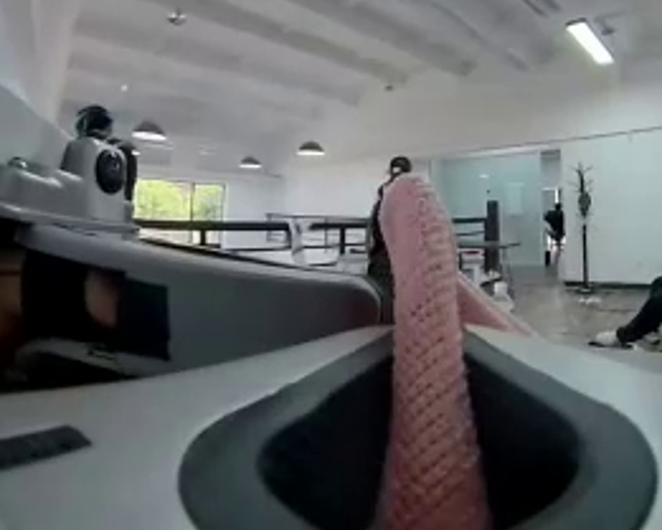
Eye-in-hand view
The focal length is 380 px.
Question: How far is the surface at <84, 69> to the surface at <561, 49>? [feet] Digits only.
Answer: 22.8

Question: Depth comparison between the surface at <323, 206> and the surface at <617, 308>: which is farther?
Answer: surface at <323, 206>

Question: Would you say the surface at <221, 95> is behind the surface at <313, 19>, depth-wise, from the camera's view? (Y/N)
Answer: Y

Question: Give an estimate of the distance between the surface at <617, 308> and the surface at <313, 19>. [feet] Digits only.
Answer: 16.6

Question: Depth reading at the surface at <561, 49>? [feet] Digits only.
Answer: 13.2

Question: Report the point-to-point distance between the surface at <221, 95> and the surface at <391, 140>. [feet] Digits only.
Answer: 9.0

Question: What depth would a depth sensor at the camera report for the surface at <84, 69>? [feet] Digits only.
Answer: 15.9

